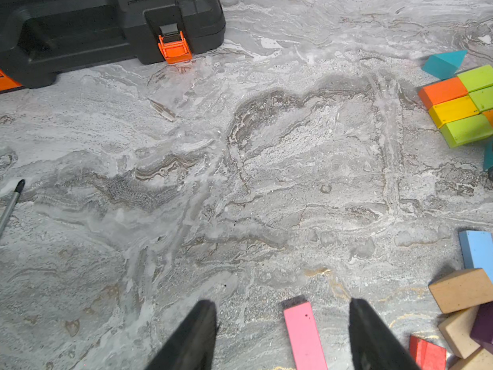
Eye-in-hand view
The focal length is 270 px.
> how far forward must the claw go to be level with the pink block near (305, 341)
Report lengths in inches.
3.8
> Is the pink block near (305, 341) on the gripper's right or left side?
right
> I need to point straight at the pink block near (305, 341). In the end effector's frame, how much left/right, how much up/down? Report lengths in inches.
right 0.9; down 6.9
